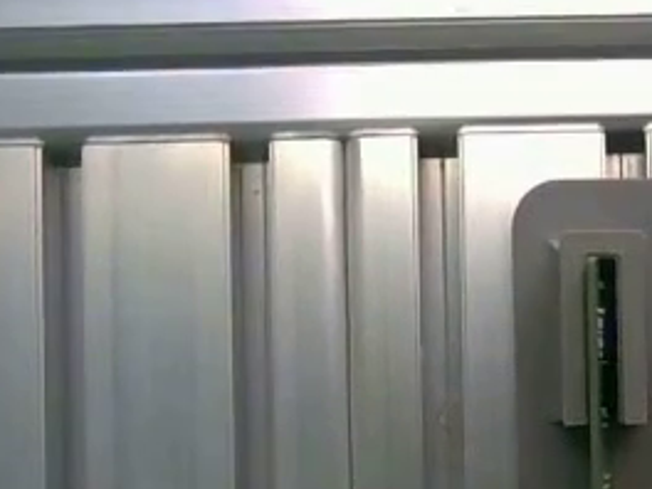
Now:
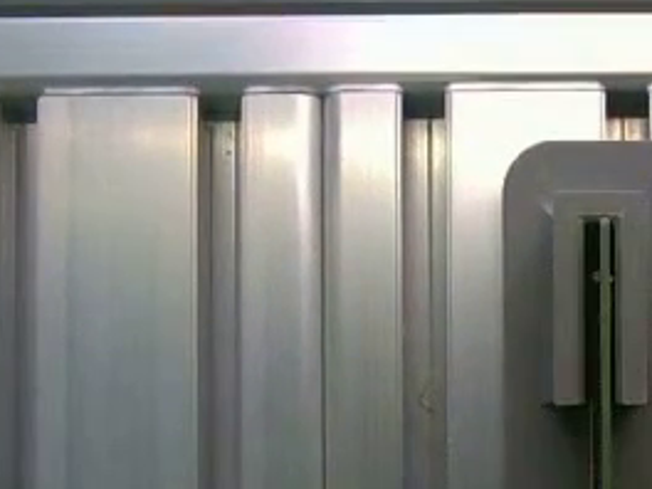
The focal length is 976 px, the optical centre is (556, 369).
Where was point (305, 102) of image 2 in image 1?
[327, 146]
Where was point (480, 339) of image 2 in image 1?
[493, 363]
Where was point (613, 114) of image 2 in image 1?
[612, 152]
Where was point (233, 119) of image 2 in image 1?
[261, 161]
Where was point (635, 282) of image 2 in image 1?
[635, 313]
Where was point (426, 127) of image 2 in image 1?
[439, 165]
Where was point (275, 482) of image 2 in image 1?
out of view
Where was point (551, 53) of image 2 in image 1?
[554, 97]
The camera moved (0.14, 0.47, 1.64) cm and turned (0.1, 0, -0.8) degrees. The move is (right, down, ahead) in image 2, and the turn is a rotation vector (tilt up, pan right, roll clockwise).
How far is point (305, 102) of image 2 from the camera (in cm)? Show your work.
In image 1: (327, 146)
Lens distortion: small
With the camera's turn undone = (327, 146) rotated by (-0.1, 0, 0.8) degrees = (330, 145)
Shift in y = 145 - 102 = 43 px
Pixels from centre = 145 - 369 = -224 px
Depth = (focal length * move down - pixels from centre * move ahead) / shift = (976 * 0.47 - (-224) * 1.64) / 43 = (458.72 - (-367.36)) / 43 = 826.08 / 43 = 19.2 cm
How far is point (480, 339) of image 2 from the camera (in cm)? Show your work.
In image 1: (493, 363)
Lens distortion: small
With the camera's turn undone = (493, 363) rotated by (-0.1, 0, 0.8) degrees = (493, 364)
Shift in y = 364 - 339 = 25 px
Pixels from centre = 364 - 369 = -5 px
Depth = (focal length * move down - pixels from centre * move ahead) / shift = (976 * 0.47 - (-5) * 1.64) / 25 = (458.72 - (-8.2)) / 25 = 466.92 / 25 = 18.7 cm
